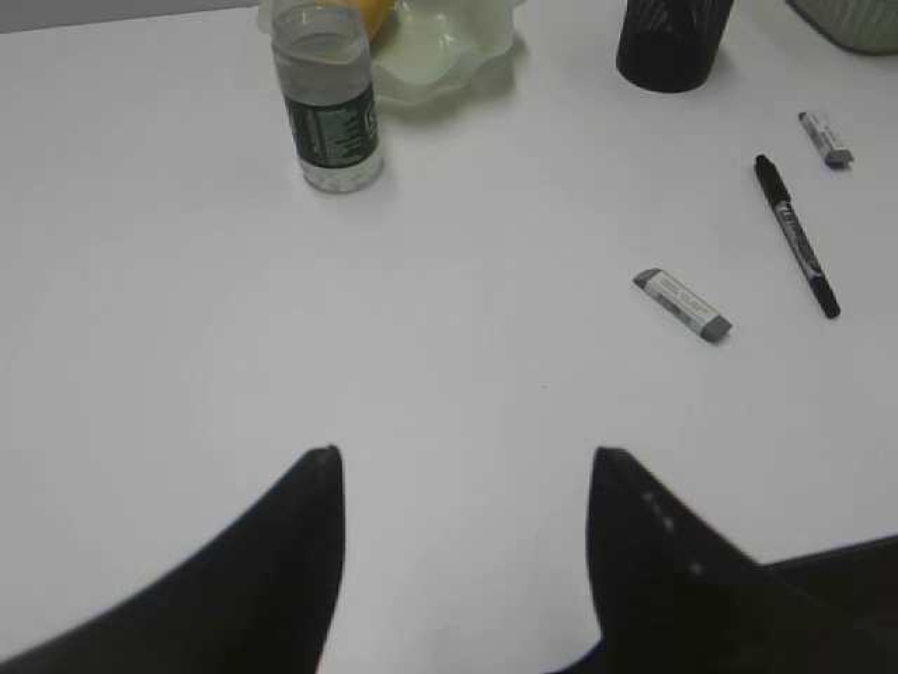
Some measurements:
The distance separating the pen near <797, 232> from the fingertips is 41.8 cm.
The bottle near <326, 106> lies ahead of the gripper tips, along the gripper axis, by 34.9 cm.
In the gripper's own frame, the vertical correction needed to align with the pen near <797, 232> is 4.3 cm down.
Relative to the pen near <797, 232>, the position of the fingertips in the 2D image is lower.
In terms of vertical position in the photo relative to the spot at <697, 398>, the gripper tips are further down.
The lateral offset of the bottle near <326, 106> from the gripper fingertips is 8.2 cm left.
